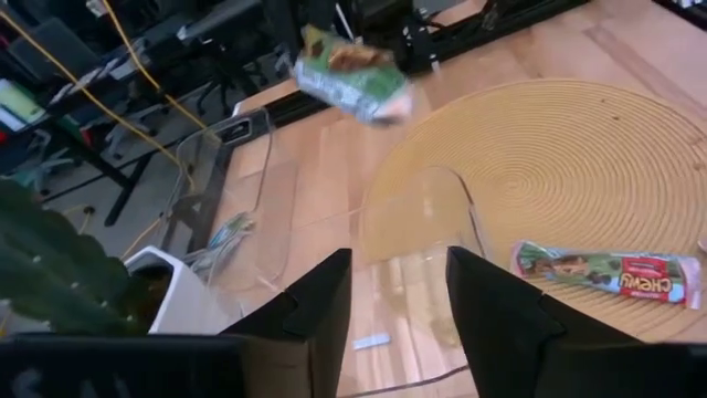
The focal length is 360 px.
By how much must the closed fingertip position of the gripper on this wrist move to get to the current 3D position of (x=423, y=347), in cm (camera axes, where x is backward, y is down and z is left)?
(-22.6, 11.8, -5.3)

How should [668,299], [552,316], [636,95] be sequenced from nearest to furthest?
[552,316], [668,299], [636,95]

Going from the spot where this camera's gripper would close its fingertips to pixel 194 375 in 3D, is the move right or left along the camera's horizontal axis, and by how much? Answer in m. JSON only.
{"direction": "left", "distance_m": 0.027}

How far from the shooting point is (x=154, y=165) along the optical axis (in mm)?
3127

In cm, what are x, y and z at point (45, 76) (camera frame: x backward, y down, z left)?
(-250.6, -88.8, 220.1)

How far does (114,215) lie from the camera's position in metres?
2.84

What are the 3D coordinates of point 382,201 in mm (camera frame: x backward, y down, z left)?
(-473, -1, -34)

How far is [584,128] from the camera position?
1.362 feet

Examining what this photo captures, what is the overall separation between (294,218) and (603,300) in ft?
1.24

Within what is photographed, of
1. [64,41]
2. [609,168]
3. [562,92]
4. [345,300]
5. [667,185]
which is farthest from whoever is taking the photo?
[64,41]

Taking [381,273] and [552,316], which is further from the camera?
[381,273]

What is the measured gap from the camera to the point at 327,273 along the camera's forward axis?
0.08 meters

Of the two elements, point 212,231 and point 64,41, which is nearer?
point 212,231

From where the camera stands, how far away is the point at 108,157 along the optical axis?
3.46 metres

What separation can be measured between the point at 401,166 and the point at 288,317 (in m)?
0.45

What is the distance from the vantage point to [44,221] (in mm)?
253

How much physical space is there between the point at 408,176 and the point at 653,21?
1.310 ft

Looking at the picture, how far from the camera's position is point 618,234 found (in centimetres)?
32.7

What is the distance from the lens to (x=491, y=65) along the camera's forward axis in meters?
0.56

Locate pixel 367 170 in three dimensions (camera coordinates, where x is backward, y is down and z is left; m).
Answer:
(-0.526, -0.046, -0.015)

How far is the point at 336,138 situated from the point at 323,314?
56.0 centimetres

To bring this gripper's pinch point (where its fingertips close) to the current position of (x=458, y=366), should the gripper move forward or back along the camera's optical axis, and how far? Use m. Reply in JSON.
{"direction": "forward", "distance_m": 0.204}

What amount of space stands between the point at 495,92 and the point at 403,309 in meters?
0.35

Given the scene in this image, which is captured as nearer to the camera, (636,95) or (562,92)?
(636,95)

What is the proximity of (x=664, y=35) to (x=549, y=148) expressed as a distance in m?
0.23

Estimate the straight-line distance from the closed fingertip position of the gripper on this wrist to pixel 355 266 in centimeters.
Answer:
32.2

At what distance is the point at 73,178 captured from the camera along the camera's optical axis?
12.249ft
